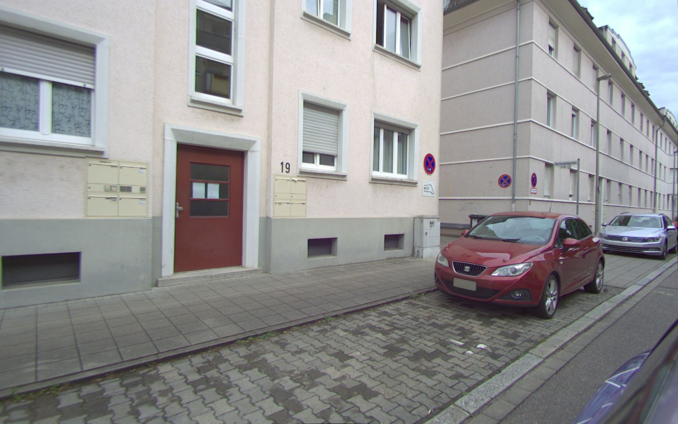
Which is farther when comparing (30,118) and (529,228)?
(529,228)

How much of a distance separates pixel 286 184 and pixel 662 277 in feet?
28.2

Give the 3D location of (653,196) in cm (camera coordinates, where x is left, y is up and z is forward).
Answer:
(-2940, 100, 3227)

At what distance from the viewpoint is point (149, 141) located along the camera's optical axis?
534 centimetres

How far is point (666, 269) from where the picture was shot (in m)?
8.90

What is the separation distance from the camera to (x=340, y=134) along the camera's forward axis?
26.1 ft

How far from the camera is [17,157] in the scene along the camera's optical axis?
4.40m

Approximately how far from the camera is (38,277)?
4.63 m

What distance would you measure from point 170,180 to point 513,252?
17.4 ft

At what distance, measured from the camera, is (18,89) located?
4565 millimetres

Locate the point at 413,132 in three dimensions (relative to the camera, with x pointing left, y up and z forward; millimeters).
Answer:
(-2177, 2005, 9676)

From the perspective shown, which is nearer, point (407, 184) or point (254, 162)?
point (254, 162)

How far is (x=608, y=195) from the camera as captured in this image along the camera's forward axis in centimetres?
2170

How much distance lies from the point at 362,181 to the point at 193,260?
4093 millimetres

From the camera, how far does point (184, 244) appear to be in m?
6.01

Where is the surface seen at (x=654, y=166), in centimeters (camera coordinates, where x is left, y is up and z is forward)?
(-2936, 367, 3220)

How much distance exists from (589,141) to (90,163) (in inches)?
880

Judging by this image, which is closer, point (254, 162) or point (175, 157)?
point (175, 157)

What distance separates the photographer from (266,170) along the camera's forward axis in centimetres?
681

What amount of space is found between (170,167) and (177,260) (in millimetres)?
1513

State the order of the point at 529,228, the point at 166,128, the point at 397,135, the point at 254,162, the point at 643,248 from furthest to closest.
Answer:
the point at 643,248
the point at 397,135
the point at 529,228
the point at 254,162
the point at 166,128

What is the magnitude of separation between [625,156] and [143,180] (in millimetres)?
30685

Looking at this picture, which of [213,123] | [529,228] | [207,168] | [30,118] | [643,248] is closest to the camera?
[30,118]
